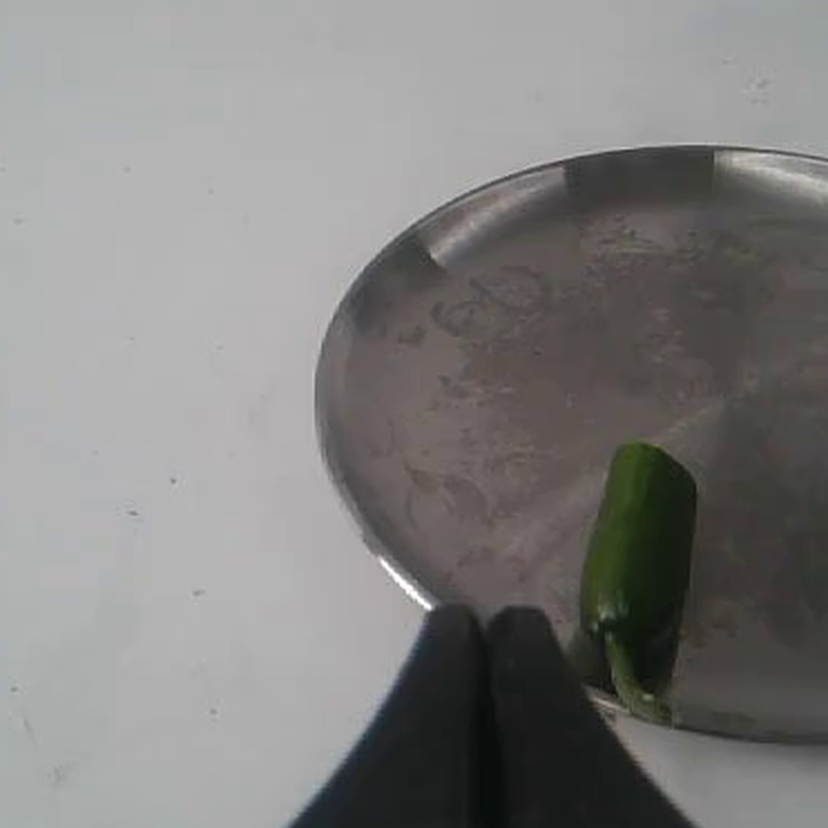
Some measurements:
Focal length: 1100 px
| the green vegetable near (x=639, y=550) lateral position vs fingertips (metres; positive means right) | 0.04 |
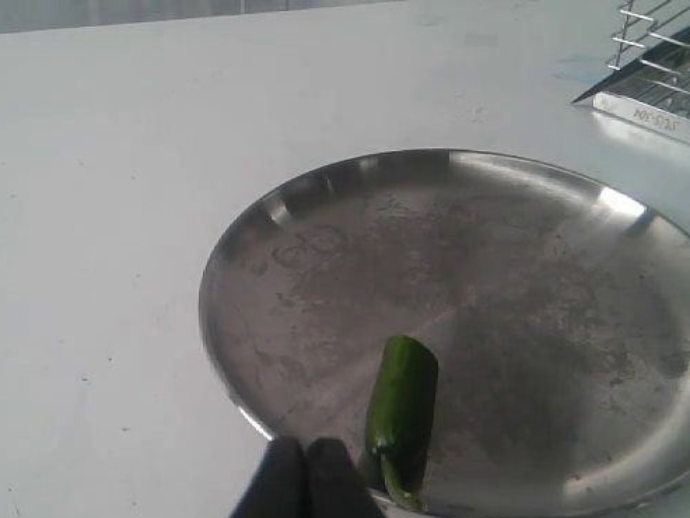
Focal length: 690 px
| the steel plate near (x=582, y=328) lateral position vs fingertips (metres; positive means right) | 0.13 |
